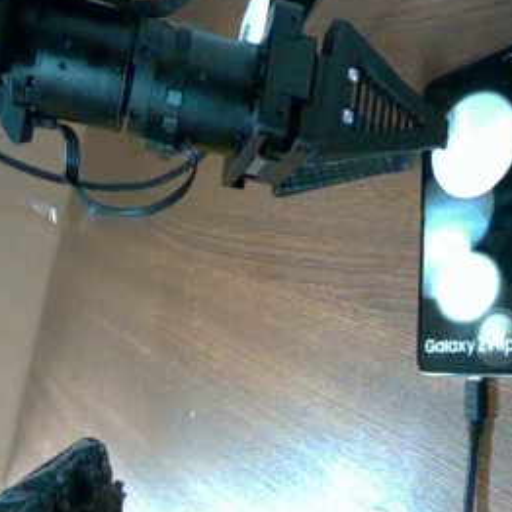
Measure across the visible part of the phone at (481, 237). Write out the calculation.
True size ~ 16.4 cm
Endpoints: (481, 59), (481, 374)
Size in pixels = 374 - 59 = 315 px
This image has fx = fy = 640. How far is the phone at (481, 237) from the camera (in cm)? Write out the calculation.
Depth = focal length * true size / size in pixels = 640 * 16.4 / 315 = 33.3 cm
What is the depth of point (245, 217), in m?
0.509
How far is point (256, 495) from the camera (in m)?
0.426
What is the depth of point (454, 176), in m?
0.337
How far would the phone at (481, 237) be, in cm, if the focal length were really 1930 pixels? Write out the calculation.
Depth = focal length * true size / size in pixels = 1930 * 16.4 / 315 = 100.5 cm
